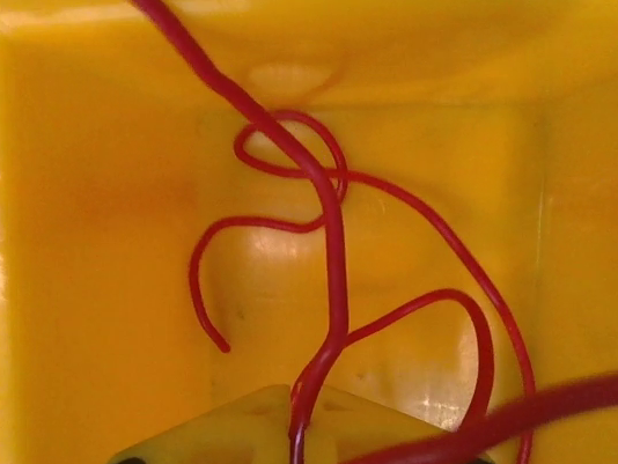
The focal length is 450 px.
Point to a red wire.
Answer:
(332, 280)

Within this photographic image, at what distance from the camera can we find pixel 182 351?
0.124 m

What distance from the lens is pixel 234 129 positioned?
0.128 m

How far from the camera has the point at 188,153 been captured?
119 millimetres

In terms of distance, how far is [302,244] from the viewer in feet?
0.440

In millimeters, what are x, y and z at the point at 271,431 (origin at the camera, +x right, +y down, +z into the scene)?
(-6, 31, 70)

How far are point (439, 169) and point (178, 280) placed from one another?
0.255ft

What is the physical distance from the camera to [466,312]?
0.430ft

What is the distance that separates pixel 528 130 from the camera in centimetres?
12.2

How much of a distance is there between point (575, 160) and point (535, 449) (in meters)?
0.081

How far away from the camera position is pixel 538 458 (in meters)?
0.127

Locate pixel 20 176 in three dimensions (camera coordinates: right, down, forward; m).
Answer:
(-0.044, -0.008, 0.066)

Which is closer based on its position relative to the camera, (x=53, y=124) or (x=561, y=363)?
(x=53, y=124)

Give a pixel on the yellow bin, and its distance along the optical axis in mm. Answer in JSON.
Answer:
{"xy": [89, 244], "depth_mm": 82}

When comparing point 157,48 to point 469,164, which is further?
point 469,164

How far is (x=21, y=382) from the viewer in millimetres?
70

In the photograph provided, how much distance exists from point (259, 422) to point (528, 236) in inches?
3.63

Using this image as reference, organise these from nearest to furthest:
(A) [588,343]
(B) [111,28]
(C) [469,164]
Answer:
(B) [111,28], (A) [588,343], (C) [469,164]

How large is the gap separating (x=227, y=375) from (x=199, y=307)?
2.6cm
